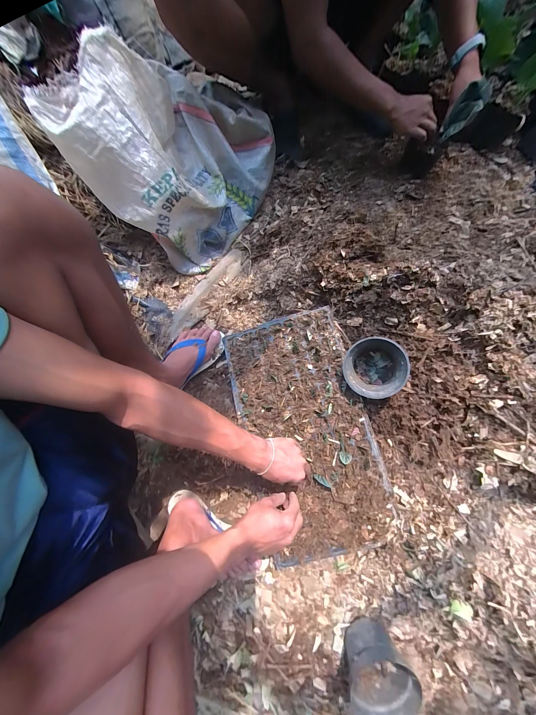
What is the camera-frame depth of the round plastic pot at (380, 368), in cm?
55.3
